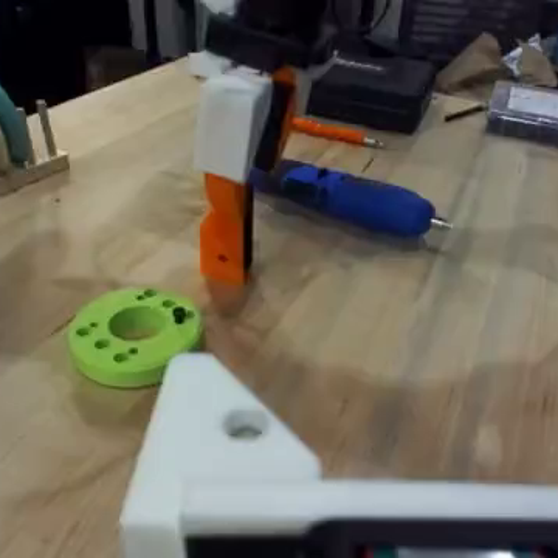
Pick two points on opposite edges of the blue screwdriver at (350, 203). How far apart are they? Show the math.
True size ≈ 4.5 cm
Endpoints: (346, 222), (357, 177)
Apparent size = √((357 − 346)² + (222 − 177)²) = 46 px
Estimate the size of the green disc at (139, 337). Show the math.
True size ≈ 8.5 cm
Endpoints: (68, 337), (200, 337)
Apparent size = 200 − 68 = 132 px
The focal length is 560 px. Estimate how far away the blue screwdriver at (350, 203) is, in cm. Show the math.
Depth = focal length × true size ÷ apparent size = 560 × 4.5 ÷ 46 = 54.8 cm
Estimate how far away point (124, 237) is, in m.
0.51
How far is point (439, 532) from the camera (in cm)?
9.8
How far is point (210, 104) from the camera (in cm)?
33.6
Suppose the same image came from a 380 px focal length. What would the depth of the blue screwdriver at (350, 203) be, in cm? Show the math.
Depth = focal length × true size ÷ apparent size = 380 × 4.5 ÷ 46 = 37.2 cm
